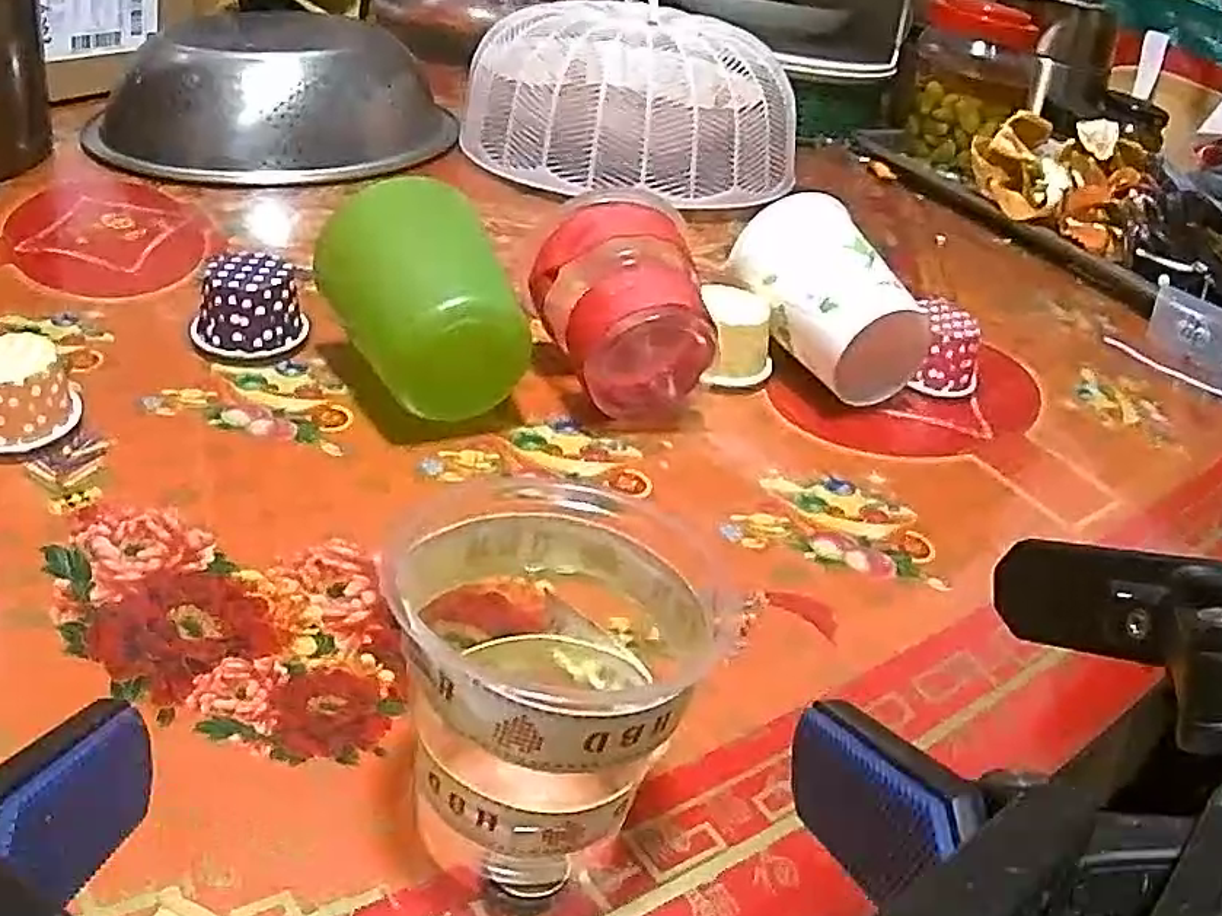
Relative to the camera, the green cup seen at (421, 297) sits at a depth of 0.38 m.
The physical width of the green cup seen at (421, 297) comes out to 0.06 m.
